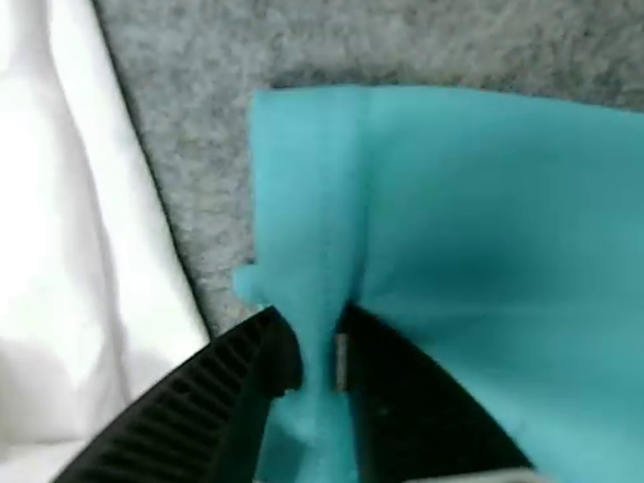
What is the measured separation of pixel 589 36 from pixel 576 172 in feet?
0.07

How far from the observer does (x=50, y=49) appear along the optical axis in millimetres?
92

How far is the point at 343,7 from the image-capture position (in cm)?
9.5

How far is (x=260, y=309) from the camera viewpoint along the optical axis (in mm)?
118

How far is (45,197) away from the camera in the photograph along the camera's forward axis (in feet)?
0.34

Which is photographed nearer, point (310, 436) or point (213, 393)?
point (213, 393)

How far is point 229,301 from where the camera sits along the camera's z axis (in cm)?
11.9

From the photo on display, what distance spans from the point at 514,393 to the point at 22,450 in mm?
98

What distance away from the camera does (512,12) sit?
96 mm

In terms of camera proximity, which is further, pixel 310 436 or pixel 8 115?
pixel 310 436

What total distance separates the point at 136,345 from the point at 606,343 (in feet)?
0.31

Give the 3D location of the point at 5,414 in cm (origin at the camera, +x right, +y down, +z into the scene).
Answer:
(-6.2, 3.4, 11.6)

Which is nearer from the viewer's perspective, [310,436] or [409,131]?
[409,131]

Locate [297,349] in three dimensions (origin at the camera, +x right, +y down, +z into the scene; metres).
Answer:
(-0.005, 0.022, 0.119)

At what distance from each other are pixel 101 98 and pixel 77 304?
4.0cm

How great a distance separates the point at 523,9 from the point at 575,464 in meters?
0.09

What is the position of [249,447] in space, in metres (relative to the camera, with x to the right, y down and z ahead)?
(-0.013, 0.036, 0.103)

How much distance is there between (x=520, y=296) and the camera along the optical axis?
11.4cm

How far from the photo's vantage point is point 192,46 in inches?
3.80

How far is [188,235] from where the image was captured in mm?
112

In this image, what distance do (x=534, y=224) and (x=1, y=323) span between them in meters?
0.10
